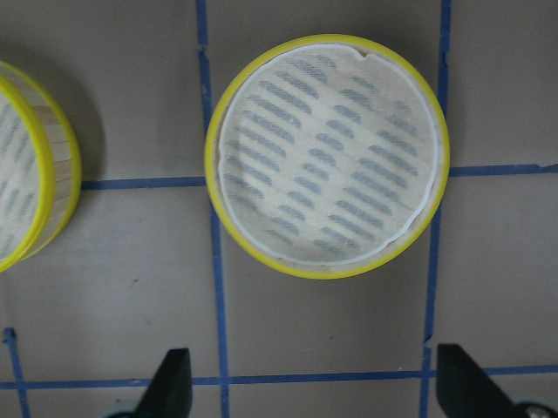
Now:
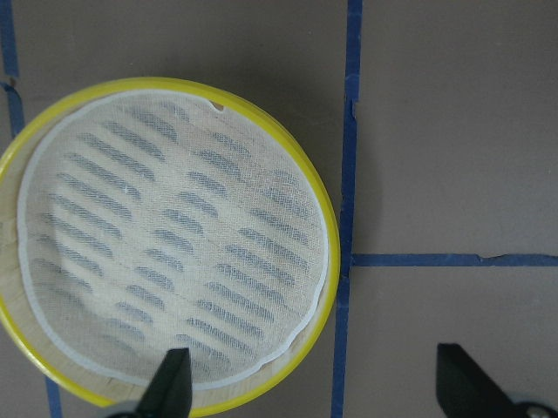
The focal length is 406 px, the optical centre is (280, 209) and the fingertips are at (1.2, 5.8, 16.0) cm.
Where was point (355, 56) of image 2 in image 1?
[447, 18]
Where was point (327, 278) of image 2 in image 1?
[439, 173]
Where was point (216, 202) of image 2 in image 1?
[354, 127]
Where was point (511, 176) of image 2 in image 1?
out of view
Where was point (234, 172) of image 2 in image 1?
[367, 104]
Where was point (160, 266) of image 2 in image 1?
[312, 175]
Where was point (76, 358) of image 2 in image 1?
[256, 243]
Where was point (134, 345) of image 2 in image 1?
[291, 237]
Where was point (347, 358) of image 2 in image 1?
[440, 249]
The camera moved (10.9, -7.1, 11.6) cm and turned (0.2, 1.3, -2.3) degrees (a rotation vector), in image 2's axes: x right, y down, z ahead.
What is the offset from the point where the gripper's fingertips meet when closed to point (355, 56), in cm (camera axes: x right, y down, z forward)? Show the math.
In image 1: (447, 18)
Lens distortion: small
Without the rotation = (447, 18) rotated by (-0.2, -1.3, 2.3) degrees = (443, 28)
Disparity in x = 443 - 355 = 88 px
Pixels from centre = 443 - 280 = 163 px
Depth = (focal length * move right - pixels from centre * move ahead) / disparity = (406 * 10.9 - 163 * 11.6) / 88 = (4425.4 - 1890.8) / 88 = 2534.6 / 88 = 28.8 cm
Right of the camera = (x - centre x) * depth / focal length = (355 - 280) * 28.8 / 406 = 5.3 cm
Down from the camera = (y - centre y) * depth / focal length = (56 - 209) * 28.8 / 406 = -10.9 cm
From the fingertips = (right, down, depth) - fingertips = (5.3, -10.9, 28.8) - (1.2, 5.8, 16.0) = (4.1, -16.7, 12.8) cm
Between the fingers? no
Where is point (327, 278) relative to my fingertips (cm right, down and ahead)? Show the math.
In image 1: (439, 173)
Lens distortion: small
Without the rotation = (439, 173) rotated by (-0.2, -1.3, 2.3) degrees = (430, 181)
Disparity in x = 430 - 327 = 103 px
Pixels from centre = 430 - 280 = 150 px
Depth = (focal length * move right - pixels from centre * move ahead) / disparity = (406 * 10.9 - 150 * 11.6) / 103 = (4425.4 - 1740) / 103 = 2685.4 / 103 = 26.1 cm
Right of the camera = (x - centre x) * depth / focal length = (327 - 280) * 26.1 / 406 = 3.0 cm
Down from the camera = (y - centre y) * depth / focal length = (278 - 209) * 26.1 / 406 = 4.4 cm
From the fingertips = (right, down, depth) - fingertips = (3.0, 4.4, 26.1) - (1.2, 5.8, 16.0) = (1.8, -1.4, 10.1) cm
Between the fingers? no
